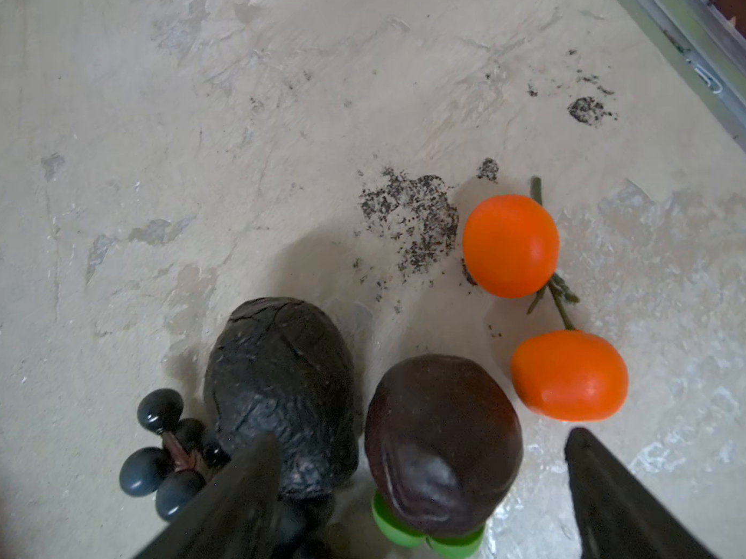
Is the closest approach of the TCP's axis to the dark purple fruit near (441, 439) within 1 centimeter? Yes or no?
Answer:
no
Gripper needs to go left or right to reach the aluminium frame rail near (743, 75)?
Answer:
Easy: right.
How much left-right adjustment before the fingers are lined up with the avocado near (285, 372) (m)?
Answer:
0.050 meters left, roughly.
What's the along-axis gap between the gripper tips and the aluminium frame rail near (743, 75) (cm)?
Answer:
It's 16.3 centimeters.
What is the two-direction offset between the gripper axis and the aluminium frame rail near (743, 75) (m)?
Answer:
Go 0.182 meters right and 0.078 meters up.
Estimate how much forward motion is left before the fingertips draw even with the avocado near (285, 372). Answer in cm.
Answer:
Looks like 3.8 centimeters.
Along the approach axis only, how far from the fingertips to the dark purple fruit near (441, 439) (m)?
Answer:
0.019 meters.
